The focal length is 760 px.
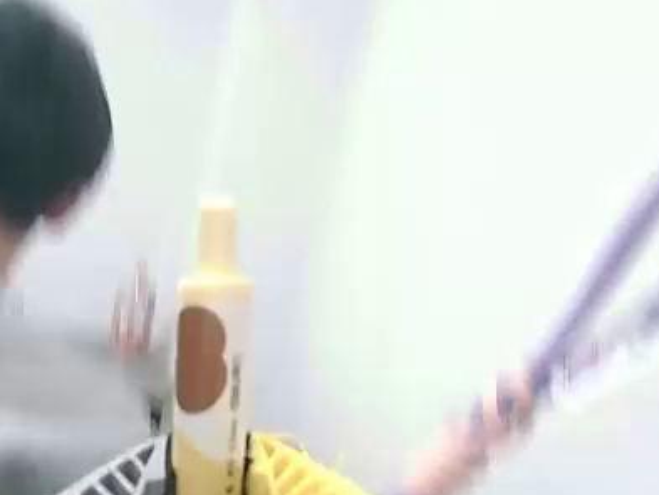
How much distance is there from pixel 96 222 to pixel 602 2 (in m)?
1.255

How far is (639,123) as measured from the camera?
40.64 inches

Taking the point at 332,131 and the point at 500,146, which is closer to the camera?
the point at 500,146

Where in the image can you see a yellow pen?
(207, 361)

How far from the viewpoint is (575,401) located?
1.022m

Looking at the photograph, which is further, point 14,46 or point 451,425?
point 451,425

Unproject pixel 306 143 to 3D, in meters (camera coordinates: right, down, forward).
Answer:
(-0.059, -0.259, 1.902)

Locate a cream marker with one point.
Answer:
(207, 398)

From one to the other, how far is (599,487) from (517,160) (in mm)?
521

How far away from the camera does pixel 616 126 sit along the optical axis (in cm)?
107.1

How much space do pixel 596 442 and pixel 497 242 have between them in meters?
0.376

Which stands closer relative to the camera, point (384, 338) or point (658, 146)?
point (658, 146)

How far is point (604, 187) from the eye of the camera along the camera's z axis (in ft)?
3.482

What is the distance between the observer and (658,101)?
39.75 inches

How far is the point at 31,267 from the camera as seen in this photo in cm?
183.9

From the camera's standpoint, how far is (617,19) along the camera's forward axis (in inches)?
43.99

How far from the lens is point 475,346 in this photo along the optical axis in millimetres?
1238

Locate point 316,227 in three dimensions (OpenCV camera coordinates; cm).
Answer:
(-3.3, -5.0, 189.2)

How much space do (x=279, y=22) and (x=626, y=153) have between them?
42.75 inches
